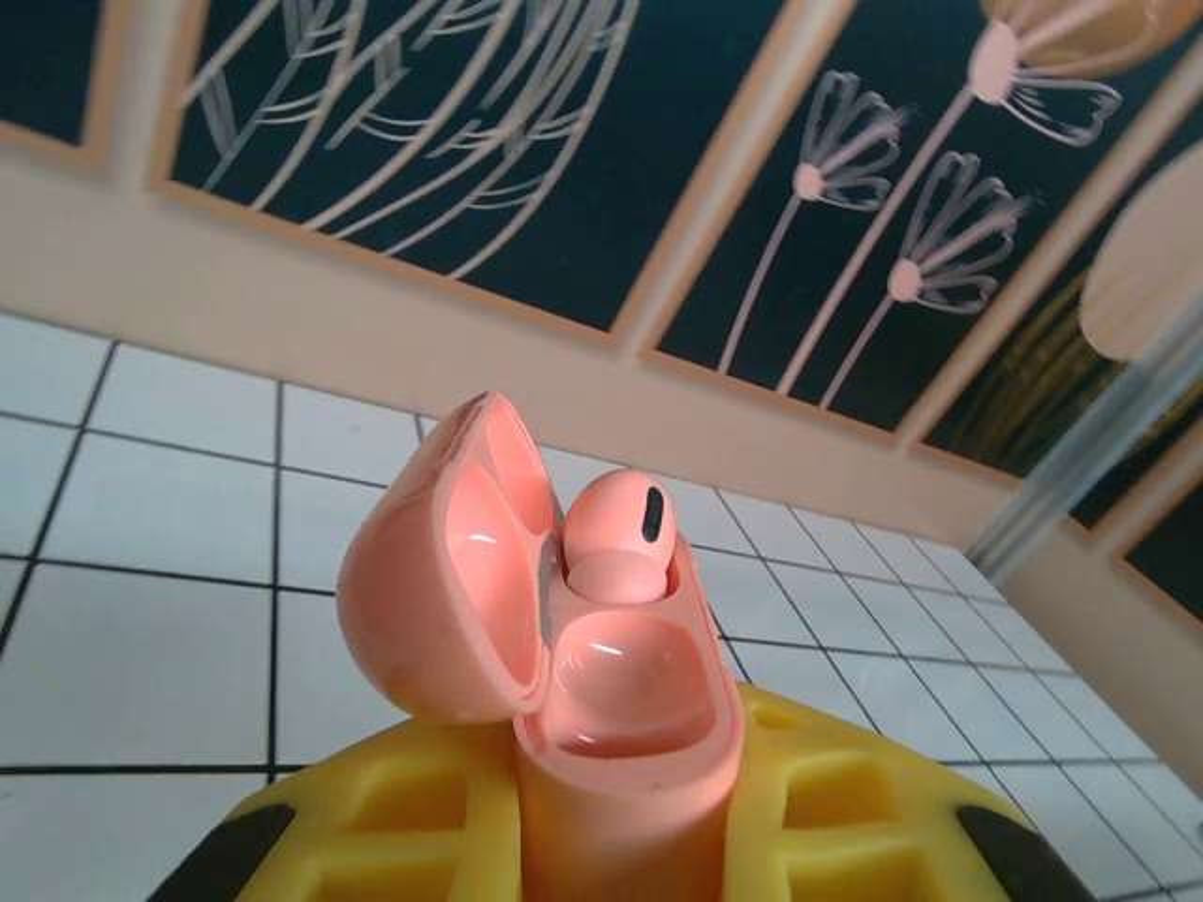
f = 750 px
How long would a straight line from the seated earbud near (621, 525) to the lid near (444, 581) be? Roughly is fine. Reply in plain English.
As the crow flies, the seated earbud near (621, 525) to the lid near (444, 581) is 35 millimeters.
Teleop here, how wide is the seated earbud near (621, 525) so I can set the jaws? Roughly is fine. Reply in plain English.
A grasp on the seated earbud near (621, 525) requires a jaw opening of about 15 millimeters.
What's the range from the camera to the lid near (444, 581)? Roughly is fine. Reply in plain English.
The distance between the camera and the lid near (444, 581) comes out to 62 millimeters.
